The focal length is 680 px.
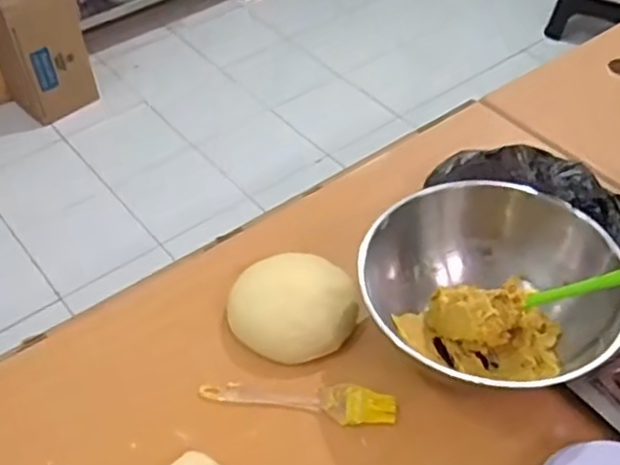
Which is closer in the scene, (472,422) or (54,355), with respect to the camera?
(472,422)

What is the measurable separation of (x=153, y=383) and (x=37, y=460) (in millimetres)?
136

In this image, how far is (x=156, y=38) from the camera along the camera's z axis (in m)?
2.38

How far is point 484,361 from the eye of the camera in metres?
0.73

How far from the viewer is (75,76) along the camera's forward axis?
7.047 feet

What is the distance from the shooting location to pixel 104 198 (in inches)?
78.20

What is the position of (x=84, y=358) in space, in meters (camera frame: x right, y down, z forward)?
(-0.248, 0.139, 0.726)

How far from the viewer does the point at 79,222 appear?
6.508ft

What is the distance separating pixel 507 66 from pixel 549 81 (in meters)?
1.34

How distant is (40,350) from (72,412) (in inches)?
3.65

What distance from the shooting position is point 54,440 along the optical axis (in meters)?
0.66

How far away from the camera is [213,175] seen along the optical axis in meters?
2.02

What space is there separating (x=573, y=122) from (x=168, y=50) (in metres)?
1.61

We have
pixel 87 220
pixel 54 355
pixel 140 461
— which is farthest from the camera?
pixel 87 220

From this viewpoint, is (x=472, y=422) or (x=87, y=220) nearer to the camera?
(x=472, y=422)

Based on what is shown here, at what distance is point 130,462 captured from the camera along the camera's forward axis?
0.65 m

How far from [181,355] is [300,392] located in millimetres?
138

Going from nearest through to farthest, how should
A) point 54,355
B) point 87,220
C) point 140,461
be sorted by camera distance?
point 140,461 < point 54,355 < point 87,220

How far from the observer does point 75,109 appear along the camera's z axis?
2.23m

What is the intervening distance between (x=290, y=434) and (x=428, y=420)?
0.456ft

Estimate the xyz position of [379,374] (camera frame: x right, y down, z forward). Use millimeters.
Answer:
(73, 151, 701)

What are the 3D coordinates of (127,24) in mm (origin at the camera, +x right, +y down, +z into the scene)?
(-669, -745, 2558)
